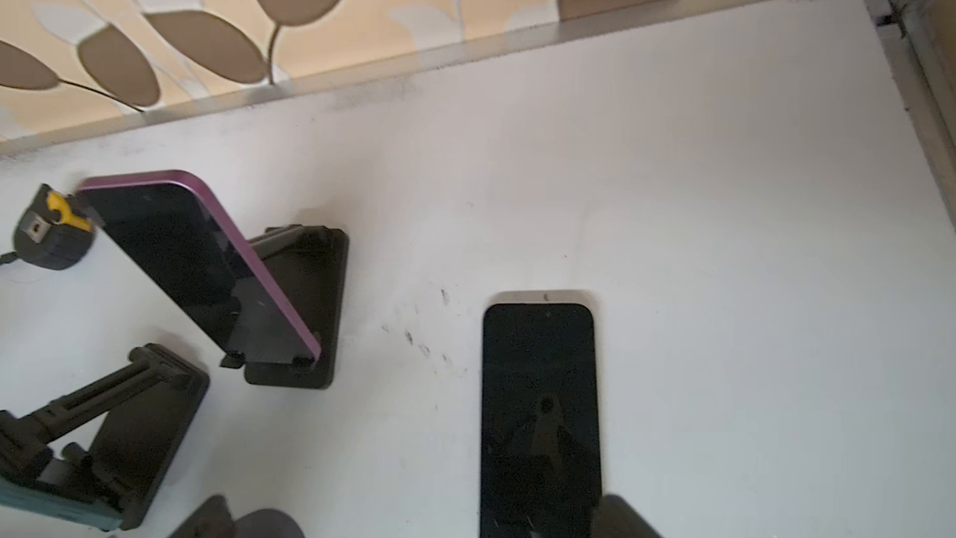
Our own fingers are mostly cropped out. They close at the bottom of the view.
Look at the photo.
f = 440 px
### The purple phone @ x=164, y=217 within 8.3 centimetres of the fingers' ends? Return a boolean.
False

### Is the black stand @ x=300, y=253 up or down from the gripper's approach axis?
Down

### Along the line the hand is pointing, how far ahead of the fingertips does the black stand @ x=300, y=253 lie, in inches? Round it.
10 inches

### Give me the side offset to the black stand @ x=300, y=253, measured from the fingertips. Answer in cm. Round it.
Left 9 centimetres

